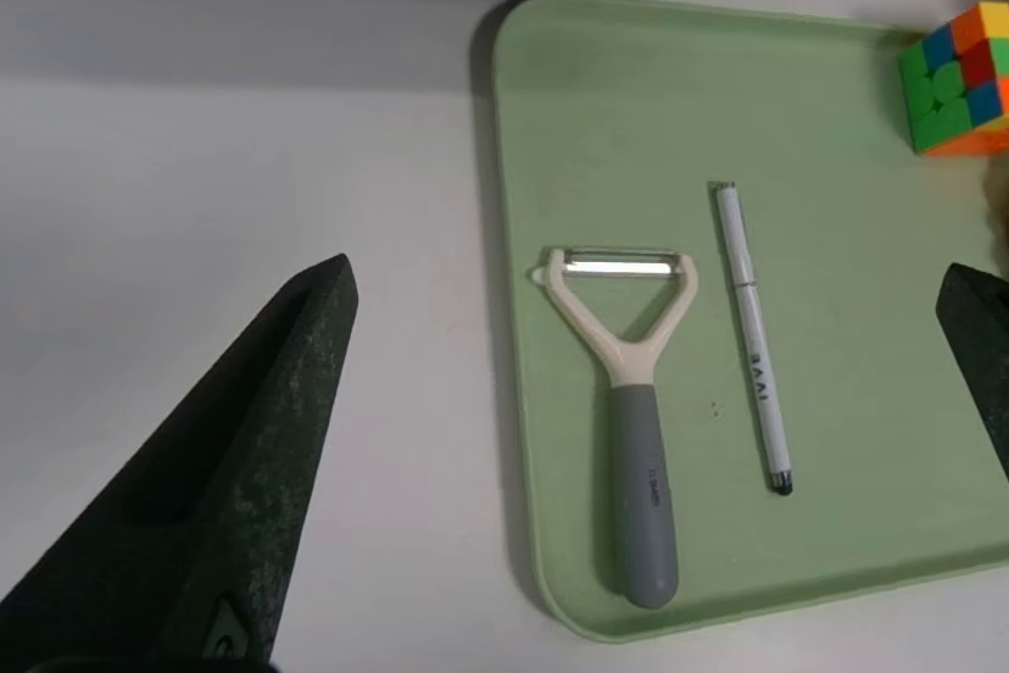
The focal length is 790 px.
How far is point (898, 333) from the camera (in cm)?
37.6
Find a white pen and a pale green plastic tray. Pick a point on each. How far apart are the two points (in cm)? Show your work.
White pen: pixel (745, 283), depth ~ 34.8 cm
Pale green plastic tray: pixel (663, 98), depth ~ 36.0 cm
Difference in the image plane ~ 9.2 cm
Depth difference = 36.0 - 34.8 = 1.2 cm
Distance = sqrt(difference in the image plane**2 + depth difference**2) = sqrt(9.2**2 + 1.2**2) = 9.3 cm
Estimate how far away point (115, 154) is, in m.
0.285
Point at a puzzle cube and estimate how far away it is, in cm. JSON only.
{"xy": [993, 73], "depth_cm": 35.4}
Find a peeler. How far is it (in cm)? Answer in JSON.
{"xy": [641, 488], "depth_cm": 30.1}
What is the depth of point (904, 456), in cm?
36.4
